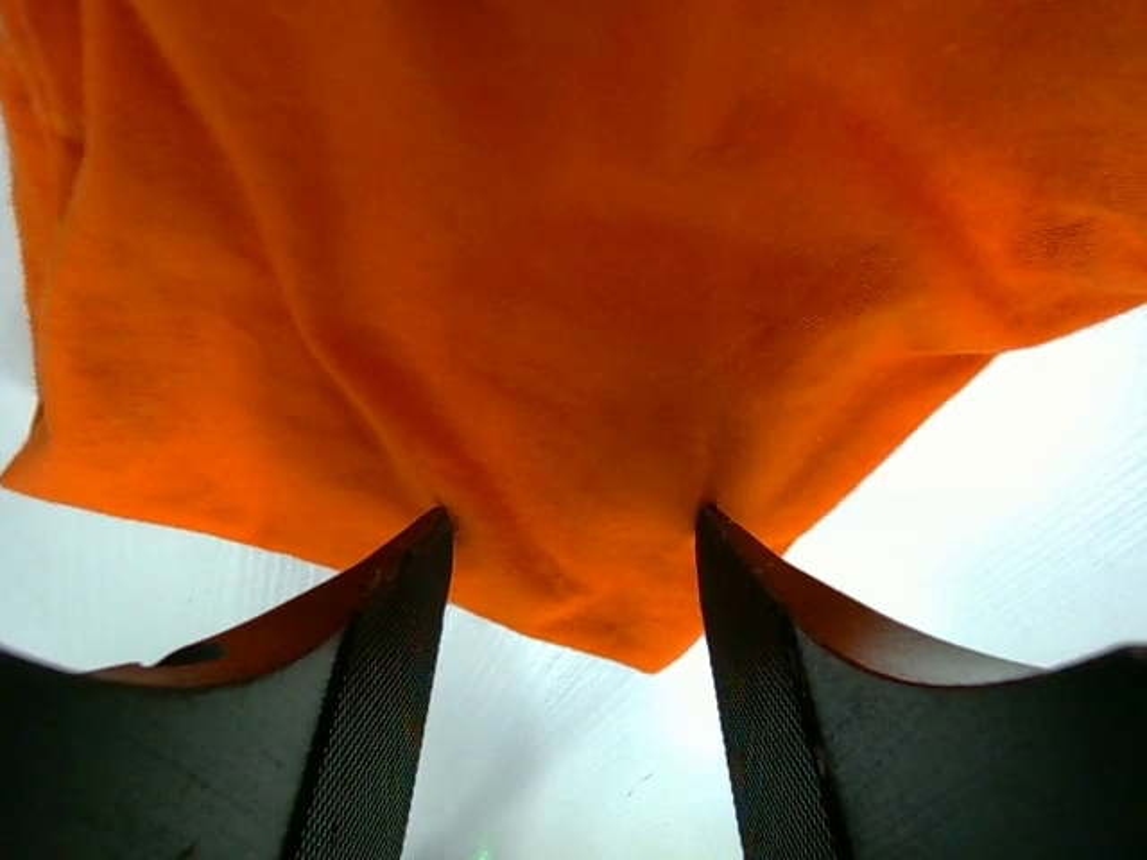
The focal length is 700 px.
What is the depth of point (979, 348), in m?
0.11
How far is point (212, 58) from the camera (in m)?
0.09
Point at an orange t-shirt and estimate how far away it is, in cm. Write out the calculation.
Location: (538, 269)
Edge pixels: (33, 335), (1063, 335)
Span in the image = 1063 − 33 = 1030 px
Real span ≈ 16.8 cm
Depth = focal length × real span ÷ span in the image = 700 × 16.8 ÷ 1030 = 11.4 cm
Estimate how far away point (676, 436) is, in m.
0.13
